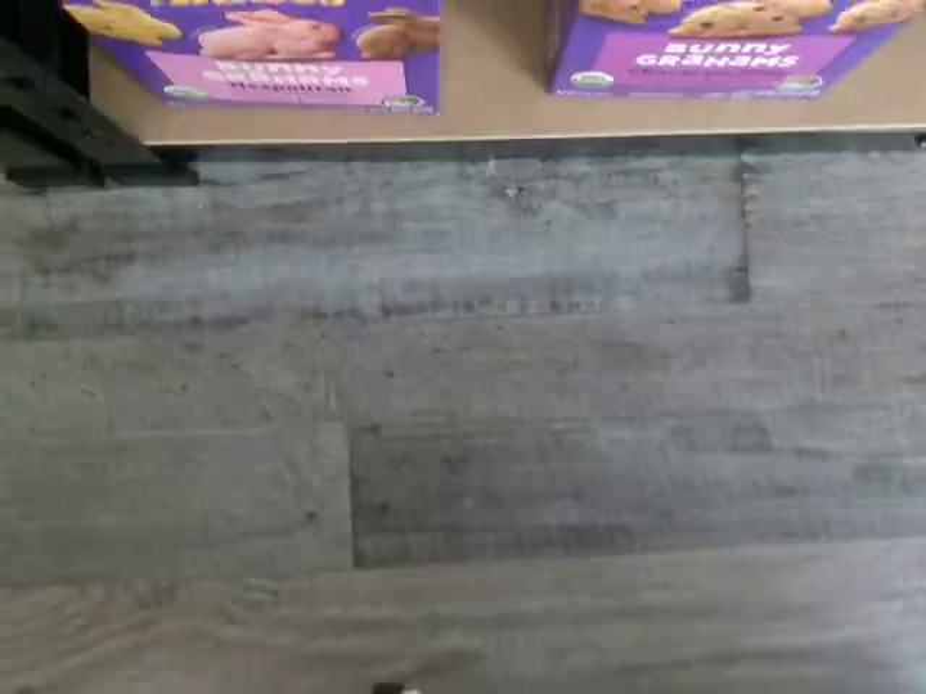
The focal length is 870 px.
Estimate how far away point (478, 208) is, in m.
0.517
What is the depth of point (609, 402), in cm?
51.3
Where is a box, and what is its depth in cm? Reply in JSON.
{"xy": [313, 54], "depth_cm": 35.5}
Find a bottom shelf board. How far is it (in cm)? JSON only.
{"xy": [497, 100], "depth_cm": 44.9}
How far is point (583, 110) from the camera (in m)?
0.449
